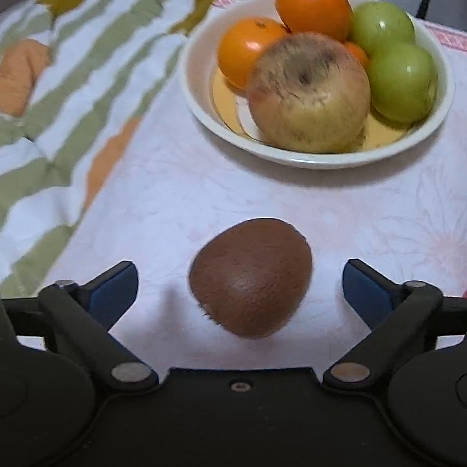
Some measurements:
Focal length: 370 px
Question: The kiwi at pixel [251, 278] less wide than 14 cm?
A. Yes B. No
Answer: A

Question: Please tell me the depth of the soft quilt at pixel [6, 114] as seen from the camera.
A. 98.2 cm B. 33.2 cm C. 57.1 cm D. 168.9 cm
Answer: C

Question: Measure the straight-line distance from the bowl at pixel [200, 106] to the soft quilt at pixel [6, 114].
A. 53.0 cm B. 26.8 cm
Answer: A

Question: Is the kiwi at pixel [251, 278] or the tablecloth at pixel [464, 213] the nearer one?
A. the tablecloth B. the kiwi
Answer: B

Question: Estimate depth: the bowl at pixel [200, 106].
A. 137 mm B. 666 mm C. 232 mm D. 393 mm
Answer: C

